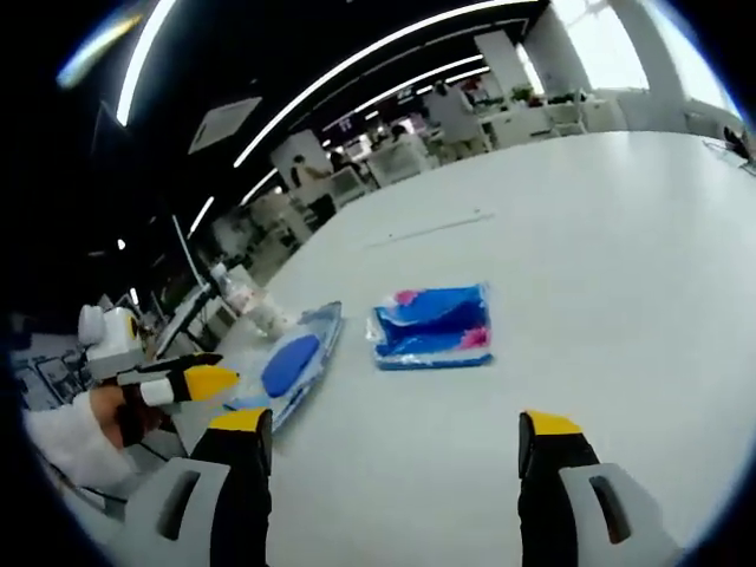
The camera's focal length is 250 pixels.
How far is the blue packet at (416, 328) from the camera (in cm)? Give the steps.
True size: about 13.2 cm
Endpoints: (368, 332), (489, 324)
Size in pixels = sqrt((489 - 368)^2 + (332 - 324)^2) = 121 px
Distance = focal length * true size / size in pixels = 250 * 13.2 / 121 = 27.3 cm
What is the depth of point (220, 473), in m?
0.224
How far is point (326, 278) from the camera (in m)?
0.544
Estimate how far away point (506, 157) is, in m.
0.666
